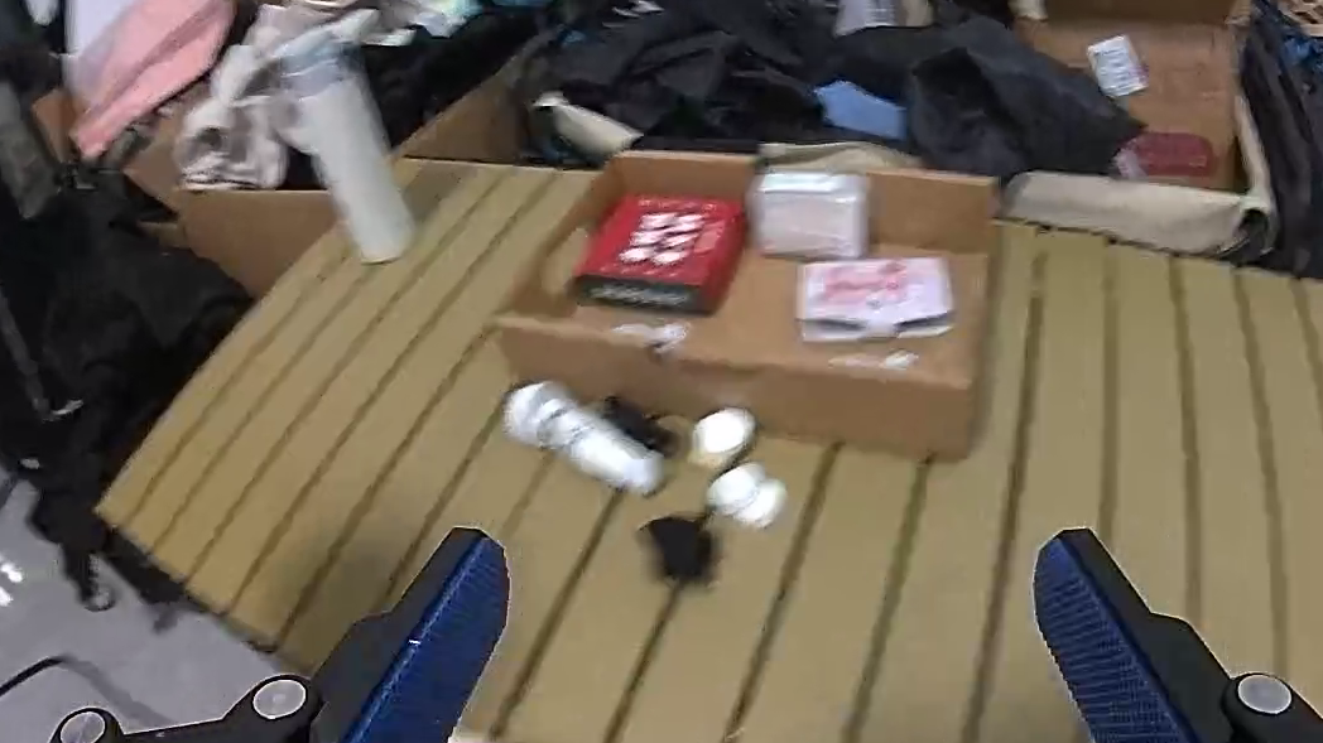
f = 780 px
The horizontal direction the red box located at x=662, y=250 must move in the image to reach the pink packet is right.
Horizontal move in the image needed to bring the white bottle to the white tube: right.
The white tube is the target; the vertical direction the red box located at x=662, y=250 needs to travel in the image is down.
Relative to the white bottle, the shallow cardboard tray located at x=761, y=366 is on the right in the image.
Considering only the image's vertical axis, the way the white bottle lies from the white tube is up.
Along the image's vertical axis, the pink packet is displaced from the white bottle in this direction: down.
